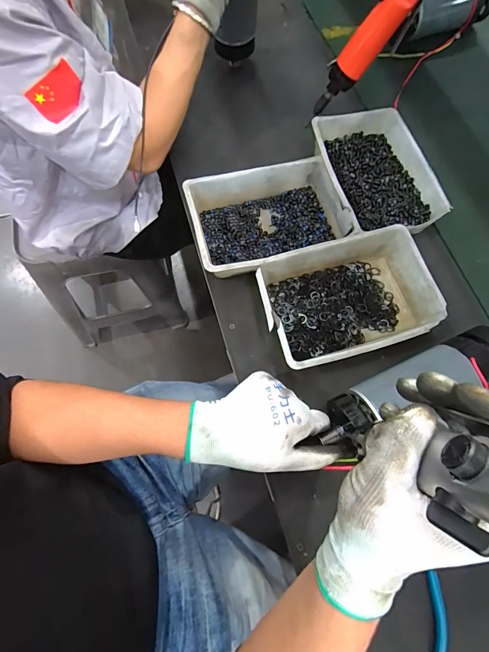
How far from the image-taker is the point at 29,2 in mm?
324

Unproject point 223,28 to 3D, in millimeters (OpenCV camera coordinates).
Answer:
(-31, -456, 517)

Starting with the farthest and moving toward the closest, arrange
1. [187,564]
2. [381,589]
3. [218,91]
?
1. [218,91]
2. [187,564]
3. [381,589]

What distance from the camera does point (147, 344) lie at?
1.231 metres

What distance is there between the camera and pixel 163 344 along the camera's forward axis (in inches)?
48.46

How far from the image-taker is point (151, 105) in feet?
1.433

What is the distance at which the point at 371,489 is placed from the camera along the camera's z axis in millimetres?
190

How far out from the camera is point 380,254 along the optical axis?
0.475 meters

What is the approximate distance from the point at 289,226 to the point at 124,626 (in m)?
0.498

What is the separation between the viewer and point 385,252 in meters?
0.471

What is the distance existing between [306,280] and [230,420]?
0.707 feet

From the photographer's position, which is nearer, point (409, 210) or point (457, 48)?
point (409, 210)

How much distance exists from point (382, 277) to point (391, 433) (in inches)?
12.92

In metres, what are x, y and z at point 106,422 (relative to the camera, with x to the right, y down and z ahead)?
(-0.141, 0.099, 0.345)

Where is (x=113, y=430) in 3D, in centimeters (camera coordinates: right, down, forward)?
(-13.3, 10.6, 34.3)

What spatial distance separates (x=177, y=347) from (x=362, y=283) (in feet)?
2.895

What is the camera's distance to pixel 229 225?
0.480 m

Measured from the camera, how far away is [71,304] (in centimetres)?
92.4

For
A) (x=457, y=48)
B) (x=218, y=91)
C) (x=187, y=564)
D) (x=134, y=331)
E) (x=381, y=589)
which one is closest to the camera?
(x=381, y=589)

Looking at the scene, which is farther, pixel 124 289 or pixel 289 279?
pixel 124 289

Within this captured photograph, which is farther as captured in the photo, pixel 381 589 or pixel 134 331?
pixel 134 331

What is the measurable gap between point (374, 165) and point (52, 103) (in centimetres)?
43.5

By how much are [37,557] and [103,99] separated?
469 millimetres
